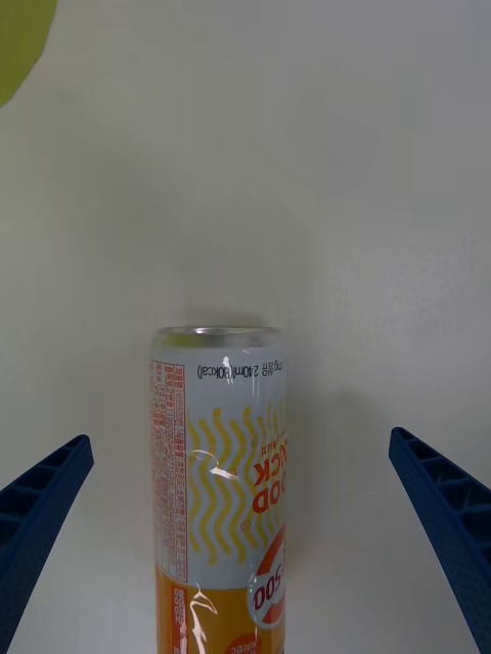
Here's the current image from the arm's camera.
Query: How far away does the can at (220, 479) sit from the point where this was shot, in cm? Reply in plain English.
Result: Along the camera's viewing axis, the can at (220, 479) is 13.5 cm out.
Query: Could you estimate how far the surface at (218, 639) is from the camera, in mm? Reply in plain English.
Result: The camera is separated from the surface at (218, 639) by 139 mm.
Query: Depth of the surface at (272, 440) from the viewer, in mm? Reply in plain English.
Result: From where the picture was taken, the surface at (272, 440) is about 145 mm away.
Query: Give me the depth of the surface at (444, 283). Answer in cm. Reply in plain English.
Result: From the viewpoint of this photo, the surface at (444, 283) is 16.6 cm away.
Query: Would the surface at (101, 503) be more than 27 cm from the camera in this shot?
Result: no
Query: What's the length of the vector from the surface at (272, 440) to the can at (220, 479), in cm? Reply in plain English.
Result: The 3D distance between the surface at (272, 440) and the can at (220, 479) comes to 2.3 cm.
